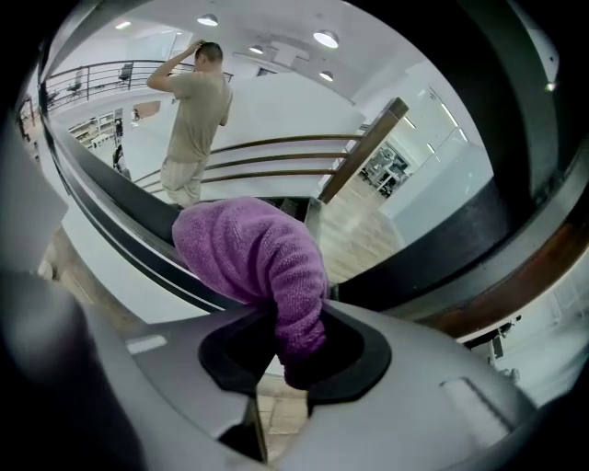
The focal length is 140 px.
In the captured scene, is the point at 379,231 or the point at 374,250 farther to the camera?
the point at 379,231

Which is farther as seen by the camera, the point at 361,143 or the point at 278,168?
the point at 278,168

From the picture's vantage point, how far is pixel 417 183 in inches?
80.59

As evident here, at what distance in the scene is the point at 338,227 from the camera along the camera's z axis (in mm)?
1382

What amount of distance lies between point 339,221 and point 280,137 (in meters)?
1.065

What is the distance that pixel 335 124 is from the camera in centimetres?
107.7

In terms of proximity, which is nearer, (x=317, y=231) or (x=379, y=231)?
(x=317, y=231)

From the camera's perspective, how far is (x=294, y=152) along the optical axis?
4.194 ft

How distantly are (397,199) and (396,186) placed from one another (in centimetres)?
192.2

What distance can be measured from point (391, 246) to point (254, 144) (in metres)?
2.240

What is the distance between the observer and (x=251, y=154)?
1.353m

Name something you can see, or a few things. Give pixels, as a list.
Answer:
- purple terry cloth (253, 258)
- tan shirt (195, 111)

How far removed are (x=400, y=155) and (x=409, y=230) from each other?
451.6 cm

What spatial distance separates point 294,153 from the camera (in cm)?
128.4

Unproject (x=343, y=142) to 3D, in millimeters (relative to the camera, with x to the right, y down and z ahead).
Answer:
(428, -846, 1144)

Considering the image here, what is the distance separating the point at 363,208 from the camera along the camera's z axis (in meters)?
2.171

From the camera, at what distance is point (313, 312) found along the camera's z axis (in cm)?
8.5

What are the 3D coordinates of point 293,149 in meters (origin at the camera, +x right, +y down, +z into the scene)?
(-0.053, -0.818, 1.263)
